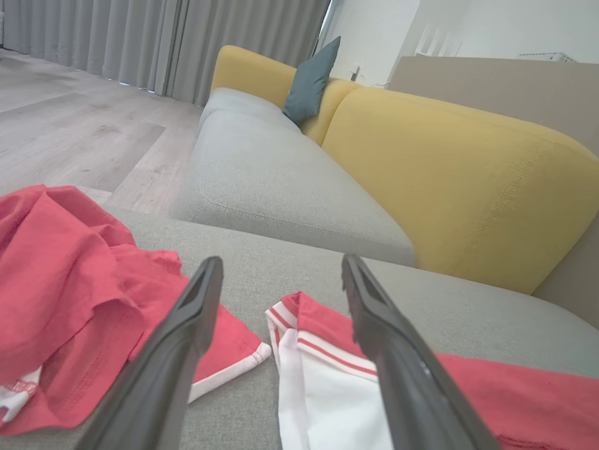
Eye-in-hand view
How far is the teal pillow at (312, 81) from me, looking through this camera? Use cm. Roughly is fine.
It's 180 centimeters away.

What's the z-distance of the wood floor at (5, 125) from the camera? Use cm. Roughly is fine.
131 centimeters.

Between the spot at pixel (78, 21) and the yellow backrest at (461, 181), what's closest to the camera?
the yellow backrest at (461, 181)

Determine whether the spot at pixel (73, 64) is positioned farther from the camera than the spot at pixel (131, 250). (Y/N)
Y

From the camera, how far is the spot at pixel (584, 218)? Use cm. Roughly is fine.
It's 70 centimeters away.

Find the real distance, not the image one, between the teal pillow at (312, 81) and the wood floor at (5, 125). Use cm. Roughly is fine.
It comes to 157 centimeters.

